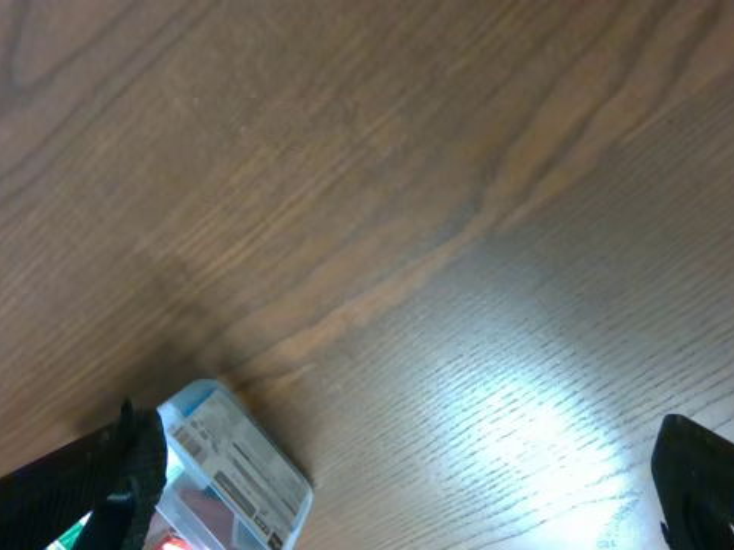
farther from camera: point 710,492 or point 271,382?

Point 271,382 sits farther back.

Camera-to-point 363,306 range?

Around 29.5 cm.

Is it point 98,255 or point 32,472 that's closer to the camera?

Point 32,472 is closer.

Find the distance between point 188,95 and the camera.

I'd estimate 28.9 cm.

